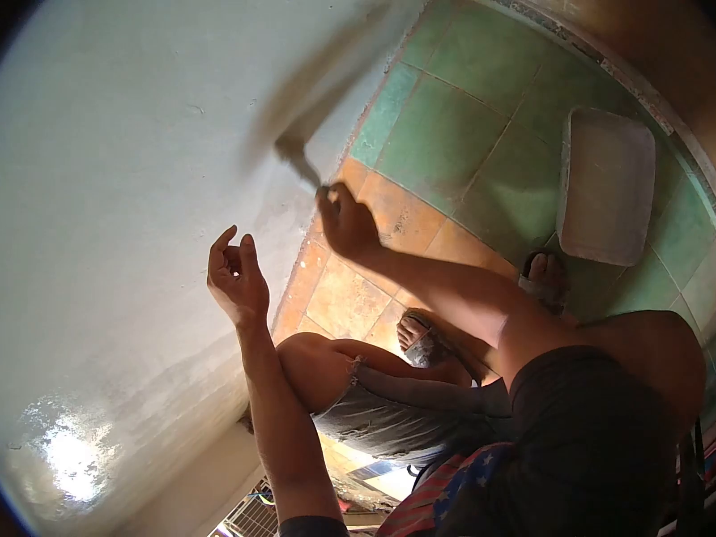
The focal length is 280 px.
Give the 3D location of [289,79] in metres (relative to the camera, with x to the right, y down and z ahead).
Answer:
(-0.098, -0.263, 0.309)

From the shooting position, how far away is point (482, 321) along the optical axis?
312 mm

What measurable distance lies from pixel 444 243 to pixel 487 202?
0.13 metres

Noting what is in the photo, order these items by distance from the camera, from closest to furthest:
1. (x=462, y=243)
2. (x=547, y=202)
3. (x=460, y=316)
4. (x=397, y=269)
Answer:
(x=460, y=316) → (x=397, y=269) → (x=547, y=202) → (x=462, y=243)

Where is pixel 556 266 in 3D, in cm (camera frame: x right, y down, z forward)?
(39.6, -0.4, 44.6)

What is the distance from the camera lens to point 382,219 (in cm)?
62.7

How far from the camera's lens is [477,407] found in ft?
1.34

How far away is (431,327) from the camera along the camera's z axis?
0.64 meters

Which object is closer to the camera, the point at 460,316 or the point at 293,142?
the point at 460,316

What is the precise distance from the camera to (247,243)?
356 millimetres

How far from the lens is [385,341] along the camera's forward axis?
756 millimetres

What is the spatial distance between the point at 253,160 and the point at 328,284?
0.46 m

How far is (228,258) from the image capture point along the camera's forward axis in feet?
1.22

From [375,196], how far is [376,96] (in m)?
0.23

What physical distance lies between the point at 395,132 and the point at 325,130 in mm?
157

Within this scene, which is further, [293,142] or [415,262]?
[293,142]

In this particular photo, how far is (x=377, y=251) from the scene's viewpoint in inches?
15.93

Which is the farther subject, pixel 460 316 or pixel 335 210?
pixel 335 210

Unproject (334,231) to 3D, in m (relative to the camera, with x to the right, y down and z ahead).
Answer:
(-0.035, -0.055, 0.413)

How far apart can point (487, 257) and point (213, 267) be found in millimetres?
513

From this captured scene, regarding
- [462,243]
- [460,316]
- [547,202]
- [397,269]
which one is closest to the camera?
[460,316]

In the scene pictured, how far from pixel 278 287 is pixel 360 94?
57.6 centimetres

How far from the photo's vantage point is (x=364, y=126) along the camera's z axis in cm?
55.0
